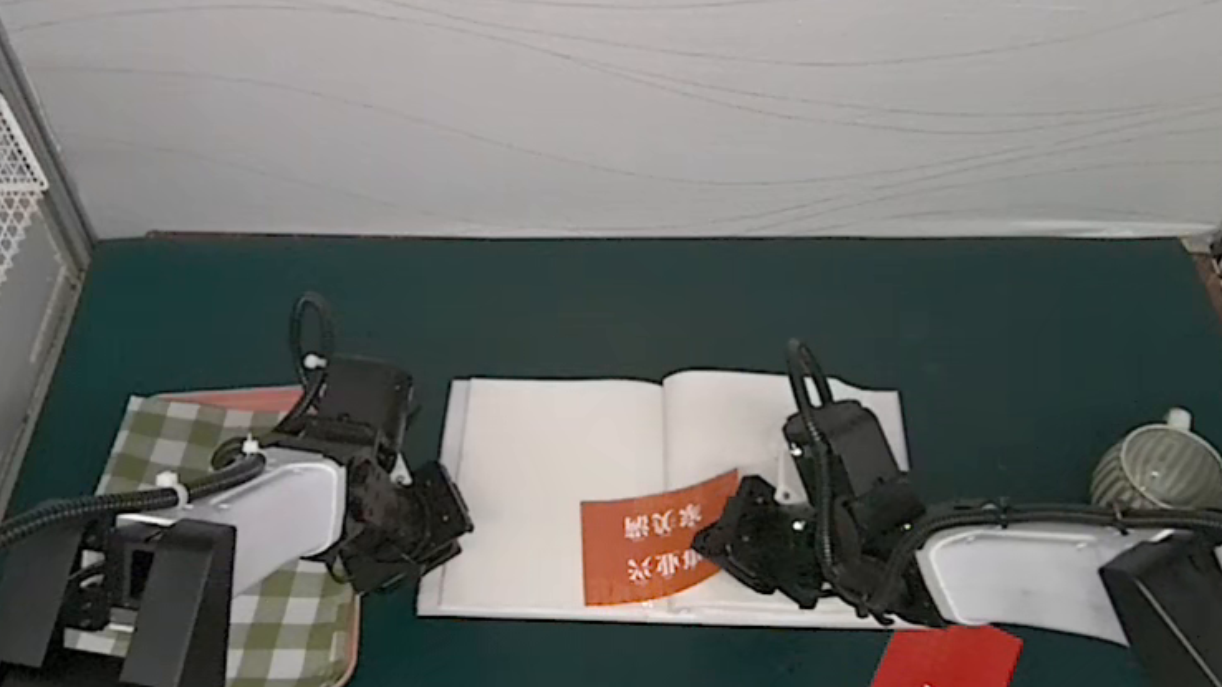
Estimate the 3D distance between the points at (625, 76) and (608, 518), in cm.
41.4
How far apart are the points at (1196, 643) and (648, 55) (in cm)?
73.6
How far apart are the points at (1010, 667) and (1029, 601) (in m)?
0.338
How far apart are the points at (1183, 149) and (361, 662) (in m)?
0.902
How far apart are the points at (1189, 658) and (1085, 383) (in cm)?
65.7
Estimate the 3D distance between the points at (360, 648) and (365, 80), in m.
0.509
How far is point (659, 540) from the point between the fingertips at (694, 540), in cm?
3.6
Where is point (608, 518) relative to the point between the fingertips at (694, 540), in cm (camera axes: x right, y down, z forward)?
-7.0, -1.3, 3.3
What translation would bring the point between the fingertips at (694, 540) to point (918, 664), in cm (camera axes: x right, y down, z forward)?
17.3, 9.2, -3.6
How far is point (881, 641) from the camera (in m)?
0.965
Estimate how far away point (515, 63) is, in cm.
110.8
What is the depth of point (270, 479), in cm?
66.6
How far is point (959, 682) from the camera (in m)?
0.945
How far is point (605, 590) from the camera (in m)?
0.983
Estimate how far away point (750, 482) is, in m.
0.895
